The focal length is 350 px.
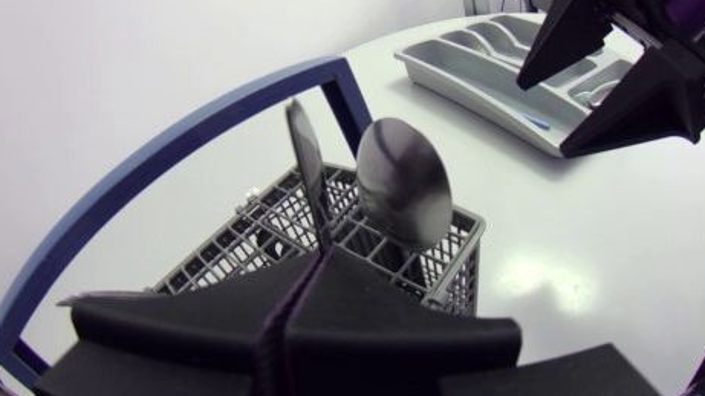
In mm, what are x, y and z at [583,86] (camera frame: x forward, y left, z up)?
(380, -318, 144)

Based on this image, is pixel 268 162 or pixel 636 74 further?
pixel 268 162

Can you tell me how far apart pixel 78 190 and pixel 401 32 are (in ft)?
2.70

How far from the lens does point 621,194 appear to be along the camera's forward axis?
0.922ft

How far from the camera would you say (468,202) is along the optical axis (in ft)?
1.13

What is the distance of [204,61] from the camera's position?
60.5 cm

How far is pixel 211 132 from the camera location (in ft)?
0.39

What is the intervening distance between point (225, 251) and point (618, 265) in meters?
0.31

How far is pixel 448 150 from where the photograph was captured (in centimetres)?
41.4

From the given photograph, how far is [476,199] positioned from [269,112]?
44.7 cm

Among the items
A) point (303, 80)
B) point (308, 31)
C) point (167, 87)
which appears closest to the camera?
point (303, 80)

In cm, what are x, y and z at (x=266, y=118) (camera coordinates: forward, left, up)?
(62.6, 16.1, 14.8)

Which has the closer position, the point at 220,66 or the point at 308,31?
the point at 220,66

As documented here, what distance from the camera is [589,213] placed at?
0.930 ft

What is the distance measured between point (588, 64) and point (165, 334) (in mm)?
577

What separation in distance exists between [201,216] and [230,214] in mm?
53

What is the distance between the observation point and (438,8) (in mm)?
1044

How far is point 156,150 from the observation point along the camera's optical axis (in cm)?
10.7

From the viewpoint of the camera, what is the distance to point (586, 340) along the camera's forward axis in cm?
20.4

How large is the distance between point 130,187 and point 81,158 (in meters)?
0.57

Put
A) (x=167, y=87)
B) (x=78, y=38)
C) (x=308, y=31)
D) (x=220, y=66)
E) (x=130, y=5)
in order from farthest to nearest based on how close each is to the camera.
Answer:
(x=308, y=31) → (x=220, y=66) → (x=167, y=87) → (x=130, y=5) → (x=78, y=38)

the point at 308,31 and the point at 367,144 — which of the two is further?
the point at 308,31

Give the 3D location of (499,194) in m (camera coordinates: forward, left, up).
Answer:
(0.339, -0.153, 0.001)
